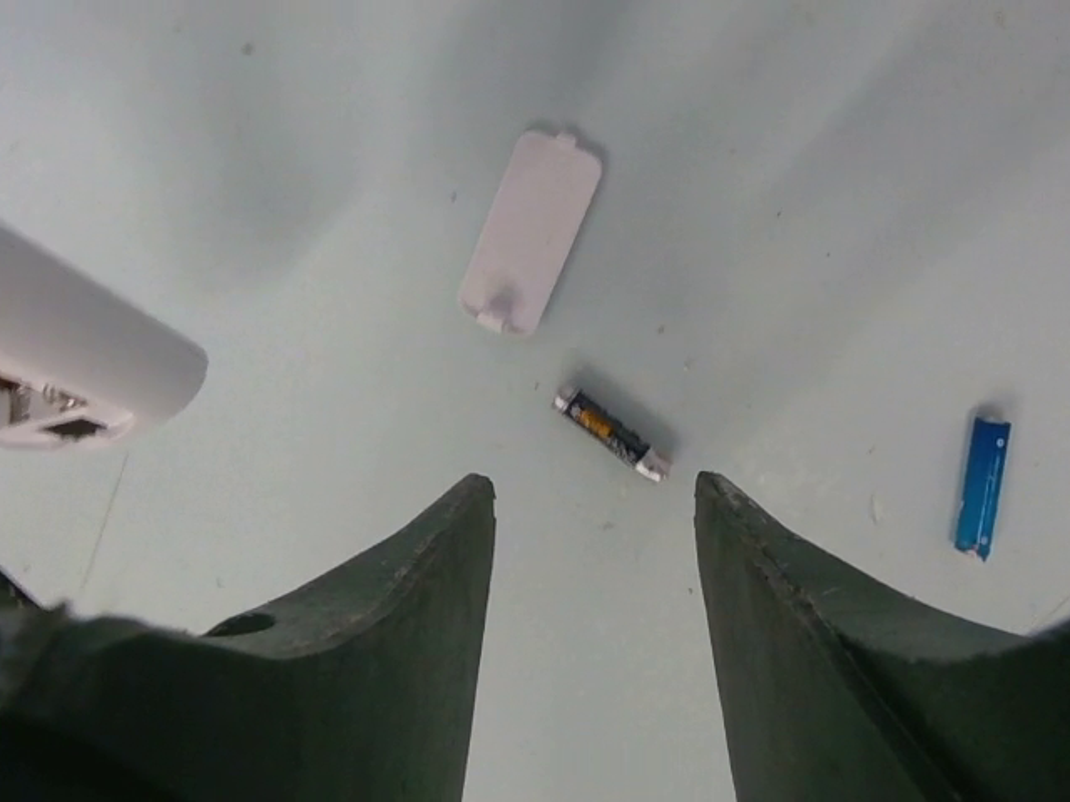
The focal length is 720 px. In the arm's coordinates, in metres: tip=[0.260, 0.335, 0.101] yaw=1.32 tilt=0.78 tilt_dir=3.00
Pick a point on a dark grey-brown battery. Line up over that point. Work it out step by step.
Dark grey-brown battery: pixel (612, 433)
Going straight down, the gripper lands at: (621, 431)
Gap right in the picture ≈ -0.003 m
Gap up in the picture ≈ -0.001 m
Picture right, in the arm's axes = (cos(yaw), sin(yaw)) = (cos(1.32), sin(1.32)) = (0.248, 0.969)
Picture up, in the arm's axes = (-sin(yaw), cos(yaw)) = (-0.969, 0.248)
Move = gap right · picture right + gap up · picture up = -0.003 · (0.248, 0.969) + (-0.001) · (-0.969, 0.248) = (0.000, -0.003) m
Goal = tip + move = (0.260, 0.335) + (0.000, -0.003) = (0.260, 0.332) m
Distance to move = √(0.000² + (-0.003)²) = 0.003 m
Lined up to begin with (within 0.02 m)? 0.003 < 0.02, so yes
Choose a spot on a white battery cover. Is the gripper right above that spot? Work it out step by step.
White battery cover: pixel (530, 231)
Going straight down, the gripper lands at: (621, 431)
Gap right in the picture ≈ -0.029 m
Gap up in the picture ≈ 0.062 m
Picture right, in the arm's axes = (cos(yaw), sin(yaw)) = (cos(1.32), sin(1.32)) = (0.248, 0.969)
Picture up, in the arm's axes = (-sin(yaw), cos(yaw)) = (-0.969, 0.248)
Move = gap right · picture right + gap up · picture up = -0.029 · (0.248, 0.969) + 0.062 · (-0.969, 0.248) = (-0.067, -0.013) m
Goal = tip + move = (0.260, 0.335) + (-0.067, -0.013) = (0.193, 0.322) m
Distance to move = √((-0.067)² + (-0.013)²) = 0.068 m
Lined up (within 0.02 m)? 0.068 ≥ 0.02, so no
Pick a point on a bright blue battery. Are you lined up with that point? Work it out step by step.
Bright blue battery: pixel (982, 485)
Going straight down, the gripper lands at: (621, 431)
Gap right in the picture ≈ 0.110 m
Gap up in the picture ≈ -0.015 m
Picture right, in the arm's axes = (cos(yaw), sin(yaw)) = (cos(1.32), sin(1.32)) = (0.248, 0.969)
Picture up, in the arm's axes = (-sin(yaw), cos(yaw)) = (-0.969, 0.248)
Move = gap right · picture right + gap up · picture up = 0.110 · (0.248, 0.969) + (-0.015) · (-0.969, 0.248) = (0.042, 0.103) m
Goal = tip + move = (0.260, 0.335) + (0.042, 0.103) = (0.302, 0.438) m
Distance to move = √(0.042² + 0.103²) = 0.111 m
Lined up (within 0.02 m)? 0.111 ≥ 0.02, so no
